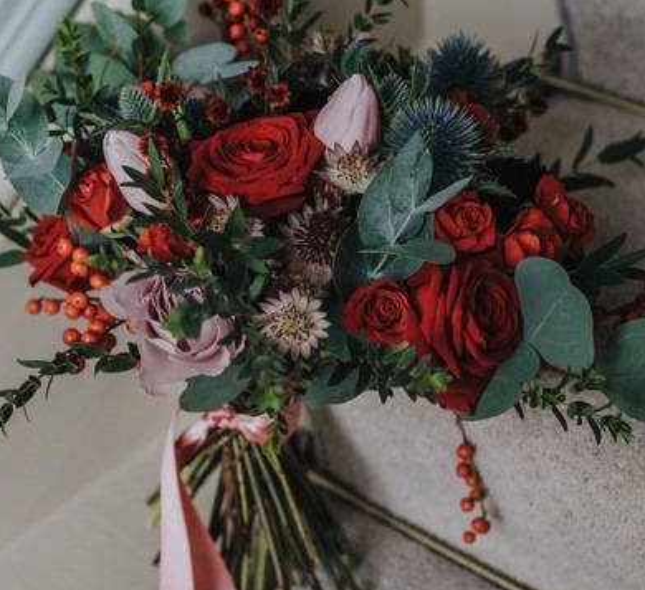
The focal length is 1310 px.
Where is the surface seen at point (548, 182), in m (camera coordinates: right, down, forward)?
(0.15, -0.07, 0.86)

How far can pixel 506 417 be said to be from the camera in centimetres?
103

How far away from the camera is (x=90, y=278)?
85cm

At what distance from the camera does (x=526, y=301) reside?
32.2 inches

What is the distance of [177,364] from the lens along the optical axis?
82 centimetres

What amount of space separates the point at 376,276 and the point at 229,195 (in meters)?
0.10

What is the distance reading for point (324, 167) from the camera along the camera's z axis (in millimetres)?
841

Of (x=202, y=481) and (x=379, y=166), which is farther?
(x=202, y=481)

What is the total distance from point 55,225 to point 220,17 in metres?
0.30

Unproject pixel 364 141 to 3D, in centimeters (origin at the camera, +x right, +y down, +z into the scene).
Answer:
(3, -10, 84)

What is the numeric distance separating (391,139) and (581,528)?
0.36m

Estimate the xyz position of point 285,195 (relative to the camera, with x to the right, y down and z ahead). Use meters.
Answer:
(-0.02, -0.06, 0.82)

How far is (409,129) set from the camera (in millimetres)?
833

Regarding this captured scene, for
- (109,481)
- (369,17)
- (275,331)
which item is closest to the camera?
(275,331)

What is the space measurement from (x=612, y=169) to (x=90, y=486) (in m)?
0.57

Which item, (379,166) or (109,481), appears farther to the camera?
(109,481)

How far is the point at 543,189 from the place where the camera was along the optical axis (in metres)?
0.86

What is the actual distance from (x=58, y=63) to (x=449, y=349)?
1.47 ft

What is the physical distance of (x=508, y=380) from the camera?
820mm

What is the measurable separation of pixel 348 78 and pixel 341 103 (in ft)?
0.17

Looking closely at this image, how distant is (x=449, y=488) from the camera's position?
1.10 m

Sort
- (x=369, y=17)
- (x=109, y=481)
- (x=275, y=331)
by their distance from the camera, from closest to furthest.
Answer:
(x=275, y=331)
(x=369, y=17)
(x=109, y=481)

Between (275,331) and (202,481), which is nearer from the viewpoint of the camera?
(275,331)
